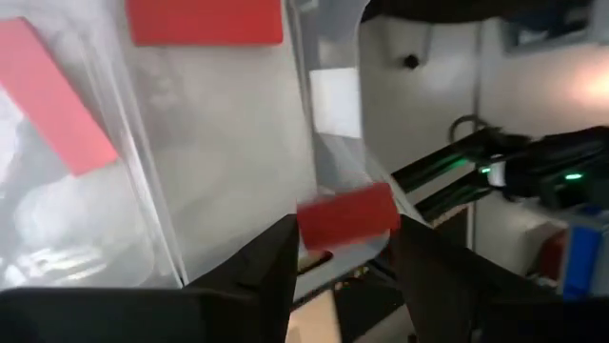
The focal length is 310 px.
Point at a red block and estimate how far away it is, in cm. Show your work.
Pixel: (176, 22)
Edge pixels: (130, 22), (281, 22)
Apparent span = 281 − 130 = 151 px
True span ≈ 9.4 cm
Distance from the camera = focal length × true span / apparent span = 310 × 9.4 / 151 = 19.3 cm
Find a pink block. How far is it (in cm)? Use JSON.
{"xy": [36, 86], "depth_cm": 14.9}
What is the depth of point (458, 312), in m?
0.062
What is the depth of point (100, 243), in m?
0.196
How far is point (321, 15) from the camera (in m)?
0.211
